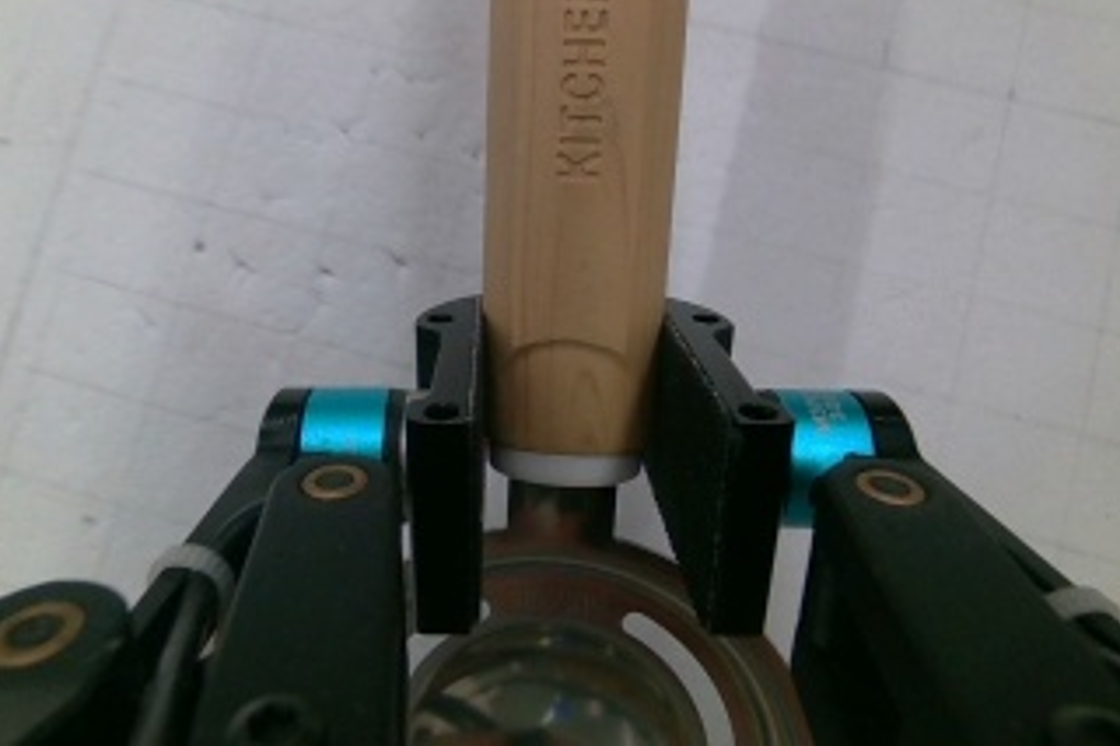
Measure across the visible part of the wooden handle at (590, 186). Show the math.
True size ≈ 2.0 cm
Opposite edges: (488, 182), (670, 190)
Apparent size = √((670 − 488)² + (190 − 182)²) = 182 px
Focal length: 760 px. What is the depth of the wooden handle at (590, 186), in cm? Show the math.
Distance = focal length × true size / apparent size = 760 × 2.0 / 182 = 8.4 cm
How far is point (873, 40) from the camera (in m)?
0.146
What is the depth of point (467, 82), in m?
0.148
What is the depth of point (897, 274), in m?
0.142
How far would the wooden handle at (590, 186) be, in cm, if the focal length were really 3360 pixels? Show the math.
Distance = focal length × true size / apparent size = 3360 × 2.0 / 182 = 36.9 cm
